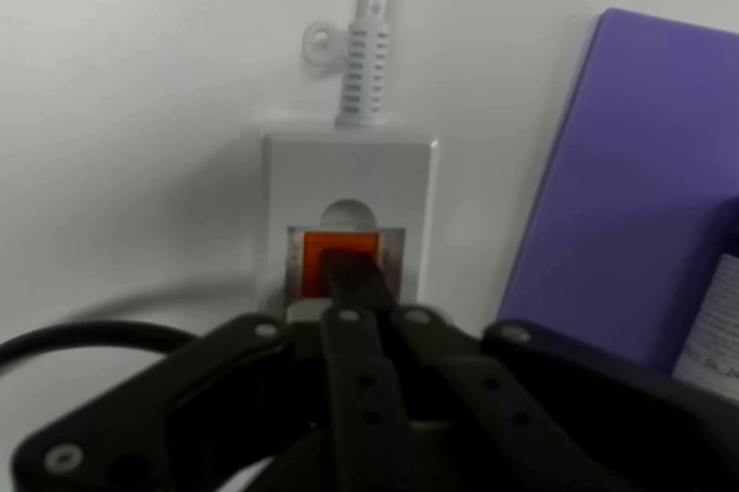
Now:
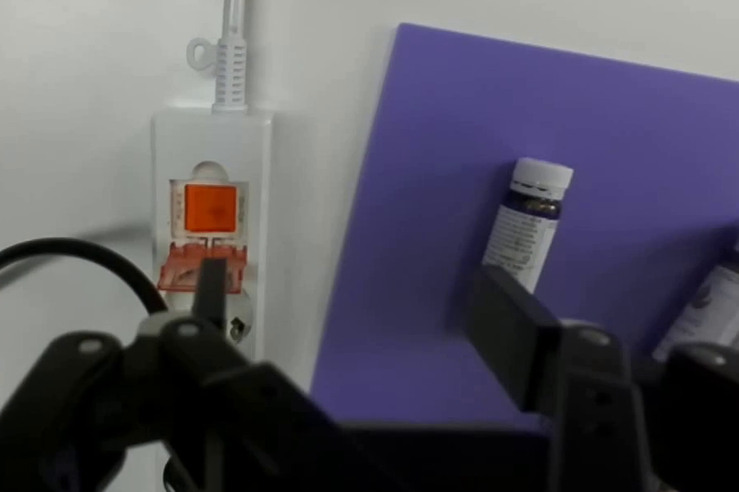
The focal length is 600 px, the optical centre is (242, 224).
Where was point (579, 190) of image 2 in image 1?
out of view
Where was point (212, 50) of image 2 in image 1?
[339, 38]
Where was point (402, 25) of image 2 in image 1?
[609, 12]
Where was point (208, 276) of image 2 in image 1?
on the gripper
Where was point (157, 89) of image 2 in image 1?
[250, 93]
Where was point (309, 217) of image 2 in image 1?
[452, 273]
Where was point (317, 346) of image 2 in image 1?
hidden
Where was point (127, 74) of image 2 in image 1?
[208, 72]
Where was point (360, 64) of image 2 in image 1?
[540, 63]
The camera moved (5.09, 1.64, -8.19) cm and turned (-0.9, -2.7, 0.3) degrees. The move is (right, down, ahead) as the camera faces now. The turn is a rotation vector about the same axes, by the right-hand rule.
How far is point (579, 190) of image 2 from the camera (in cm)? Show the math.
Same point in image 1: out of view, so can't triangulate
Depth by eye ≈ 27.3 cm
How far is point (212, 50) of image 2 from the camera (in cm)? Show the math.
Same point in image 1: (339, 38)
Lens distortion: small
With the camera's turn undone = (339, 38) rotated by (0.9, 2.7, -0.3) degrees = (368, 25)
Parallax in x = 368 − 212 = 156 px
Pixels from centre = 368 − 242 = 126 px
Depth = (focal length × move right − pixels from centre × move ahead) ÷ parallax = (600 × 5.09 − 126 × (-8.19)) ÷ 156 = (3054 − (-1031.94)) ÷ 156 = 4085.94 ÷ 156 = 26.2 cm
